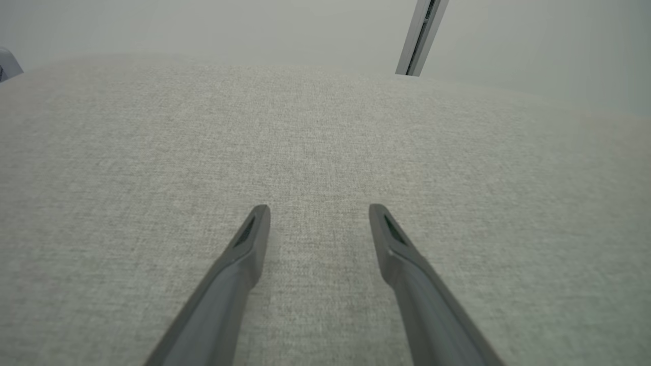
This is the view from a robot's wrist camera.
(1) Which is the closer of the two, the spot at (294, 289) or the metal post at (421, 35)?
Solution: spot at (294, 289)
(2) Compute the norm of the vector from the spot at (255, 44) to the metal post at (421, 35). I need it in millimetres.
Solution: 391
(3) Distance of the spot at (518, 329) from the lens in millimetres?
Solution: 94
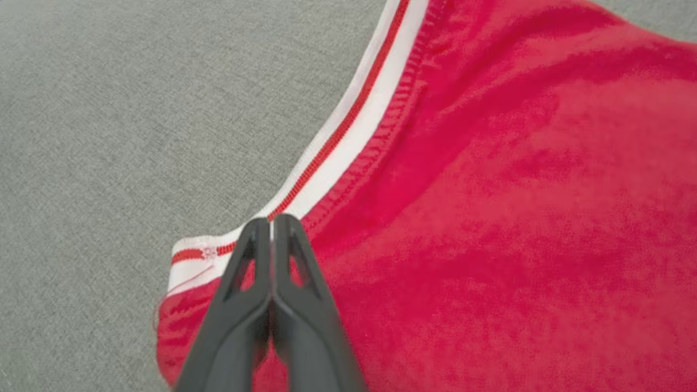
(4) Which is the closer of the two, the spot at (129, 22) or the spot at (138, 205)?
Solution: spot at (138, 205)
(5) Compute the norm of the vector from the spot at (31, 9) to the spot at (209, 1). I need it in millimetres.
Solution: 167
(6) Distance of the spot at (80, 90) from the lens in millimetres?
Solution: 239
